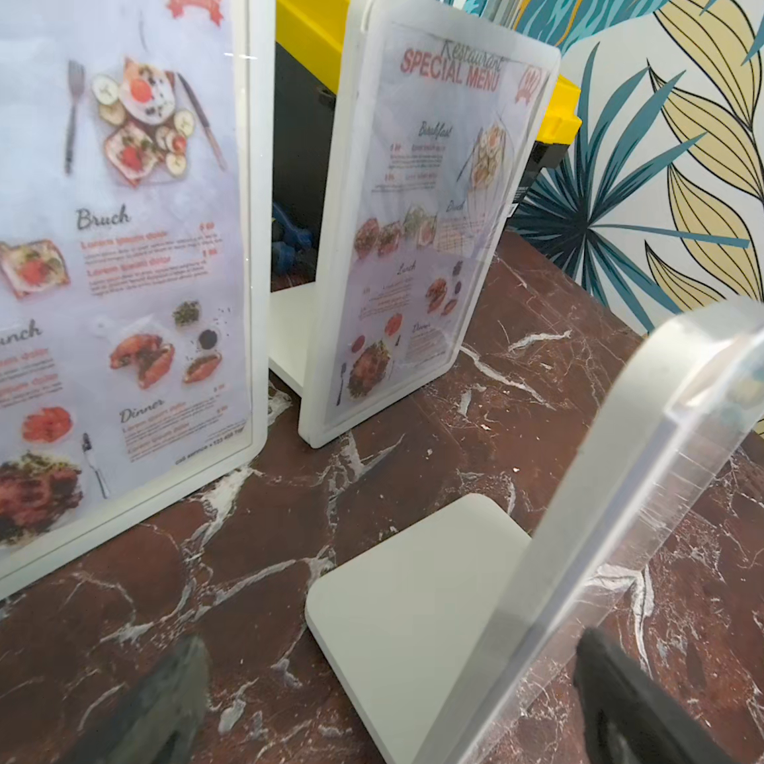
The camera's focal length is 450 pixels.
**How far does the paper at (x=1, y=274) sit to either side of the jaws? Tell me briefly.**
Close to 11.8 centimetres left.

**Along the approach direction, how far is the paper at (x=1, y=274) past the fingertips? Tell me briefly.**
Around 7.4 centimetres forward.

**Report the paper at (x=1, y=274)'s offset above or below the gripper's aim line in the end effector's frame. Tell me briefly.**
5.8 centimetres up.

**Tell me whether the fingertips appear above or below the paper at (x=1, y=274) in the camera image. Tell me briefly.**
The fingertips appear below the paper at (x=1, y=274) in the camera image.

